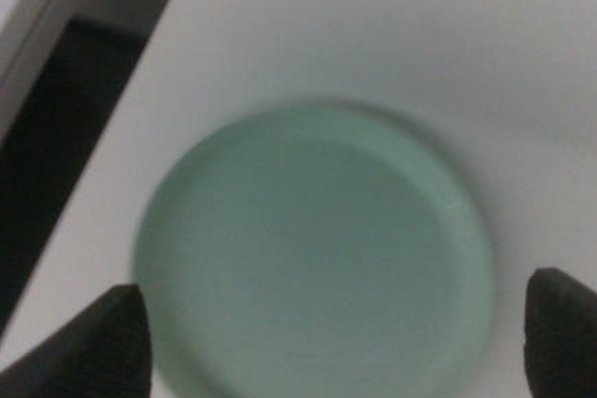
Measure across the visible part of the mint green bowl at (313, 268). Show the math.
Physical span ≈ 18.9 cm
Edge pixels: (135, 257), (491, 257)
Apparent span = 491 − 135 = 356 px
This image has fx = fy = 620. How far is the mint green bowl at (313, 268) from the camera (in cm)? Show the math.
Distance from the camera = focal length × physical span ÷ apparent span = 620 × 18.9 ÷ 356 = 32.9 cm
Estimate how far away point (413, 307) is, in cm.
32.7
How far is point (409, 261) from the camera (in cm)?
33.7
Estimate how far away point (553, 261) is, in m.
0.34
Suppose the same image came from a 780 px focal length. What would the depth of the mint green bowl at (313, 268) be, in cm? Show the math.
Distance from the camera = focal length × physical span ÷ apparent span = 780 × 18.9 ÷ 356 = 41.4 cm
